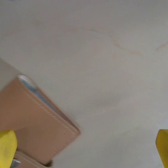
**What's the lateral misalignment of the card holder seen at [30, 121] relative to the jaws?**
Approximately 4.4 cm left.

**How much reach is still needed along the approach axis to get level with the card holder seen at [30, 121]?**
Close to 1.7 cm.

